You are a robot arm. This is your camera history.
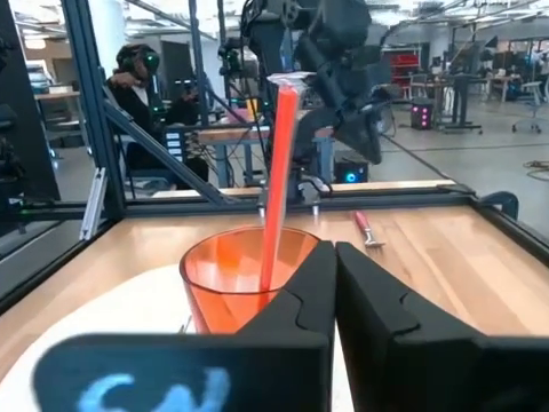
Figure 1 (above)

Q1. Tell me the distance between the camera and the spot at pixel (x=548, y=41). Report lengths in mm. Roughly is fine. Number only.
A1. 4112

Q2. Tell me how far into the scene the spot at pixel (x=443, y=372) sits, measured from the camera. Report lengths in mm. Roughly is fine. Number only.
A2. 40

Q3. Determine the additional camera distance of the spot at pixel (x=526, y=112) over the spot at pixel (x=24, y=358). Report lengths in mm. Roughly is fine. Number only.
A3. 3955

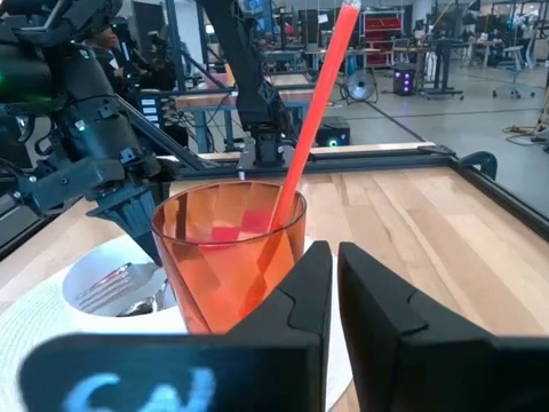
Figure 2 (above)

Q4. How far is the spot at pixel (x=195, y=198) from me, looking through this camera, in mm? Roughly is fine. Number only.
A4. 235

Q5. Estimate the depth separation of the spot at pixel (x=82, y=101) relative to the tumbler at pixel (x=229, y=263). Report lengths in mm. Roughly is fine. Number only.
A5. 119

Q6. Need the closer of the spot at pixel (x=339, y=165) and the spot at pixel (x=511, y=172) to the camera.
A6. spot at pixel (x=339, y=165)

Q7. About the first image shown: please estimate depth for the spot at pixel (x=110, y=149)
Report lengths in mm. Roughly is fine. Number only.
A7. 758

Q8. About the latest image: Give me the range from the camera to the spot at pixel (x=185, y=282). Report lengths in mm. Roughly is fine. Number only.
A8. 187

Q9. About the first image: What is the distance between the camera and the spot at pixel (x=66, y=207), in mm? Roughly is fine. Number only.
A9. 834

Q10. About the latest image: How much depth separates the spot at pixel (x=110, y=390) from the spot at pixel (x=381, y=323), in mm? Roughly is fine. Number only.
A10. 29

